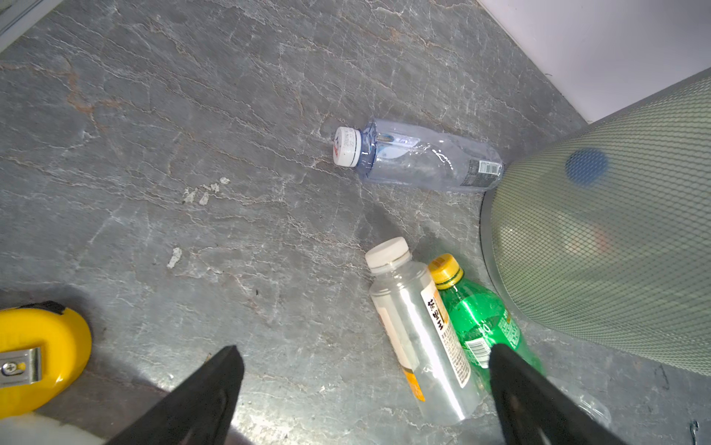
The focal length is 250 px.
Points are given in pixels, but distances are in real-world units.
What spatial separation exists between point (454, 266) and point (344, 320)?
4.54 inches

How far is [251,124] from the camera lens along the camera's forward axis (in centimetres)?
23.1

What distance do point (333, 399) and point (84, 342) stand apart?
0.611 ft

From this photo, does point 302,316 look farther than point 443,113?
No

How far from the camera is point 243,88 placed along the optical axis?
0.764 feet

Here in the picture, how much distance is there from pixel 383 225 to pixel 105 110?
9.81 inches

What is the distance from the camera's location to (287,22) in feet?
0.84

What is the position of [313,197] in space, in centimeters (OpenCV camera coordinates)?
(-4.6, -1.9, 24.3)

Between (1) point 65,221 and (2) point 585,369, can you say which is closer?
(1) point 65,221

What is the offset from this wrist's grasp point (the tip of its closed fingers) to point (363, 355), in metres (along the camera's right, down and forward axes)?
(0.004, 0.072, 0.147)

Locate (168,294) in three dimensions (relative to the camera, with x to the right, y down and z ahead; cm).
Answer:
(-14.8, 5.4, 19.3)

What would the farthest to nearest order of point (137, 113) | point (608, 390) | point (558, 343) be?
point (608, 390) > point (558, 343) > point (137, 113)

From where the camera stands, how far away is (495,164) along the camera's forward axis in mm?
262

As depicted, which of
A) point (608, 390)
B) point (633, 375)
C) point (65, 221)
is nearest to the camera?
point (65, 221)

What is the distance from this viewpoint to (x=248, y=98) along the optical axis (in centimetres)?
23.3

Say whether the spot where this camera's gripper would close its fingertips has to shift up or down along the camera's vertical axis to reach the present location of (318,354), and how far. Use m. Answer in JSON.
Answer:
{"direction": "down", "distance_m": 0.064}

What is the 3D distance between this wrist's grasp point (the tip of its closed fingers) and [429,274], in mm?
141

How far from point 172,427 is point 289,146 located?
0.695 feet

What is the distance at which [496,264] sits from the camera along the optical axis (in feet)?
0.97

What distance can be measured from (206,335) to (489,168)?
0.967 ft

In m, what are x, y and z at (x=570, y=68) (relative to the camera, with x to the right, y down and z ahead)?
(0.343, -0.230, 0.408)

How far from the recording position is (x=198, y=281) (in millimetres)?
201

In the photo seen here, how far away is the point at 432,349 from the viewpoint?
205 mm

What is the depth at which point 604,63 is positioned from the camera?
38.9 centimetres

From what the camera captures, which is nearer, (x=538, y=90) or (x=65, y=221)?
(x=65, y=221)

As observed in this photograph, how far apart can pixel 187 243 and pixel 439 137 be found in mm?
238

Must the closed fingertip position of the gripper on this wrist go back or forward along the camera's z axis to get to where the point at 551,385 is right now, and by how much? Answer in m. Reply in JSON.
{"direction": "back", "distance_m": 0.024}
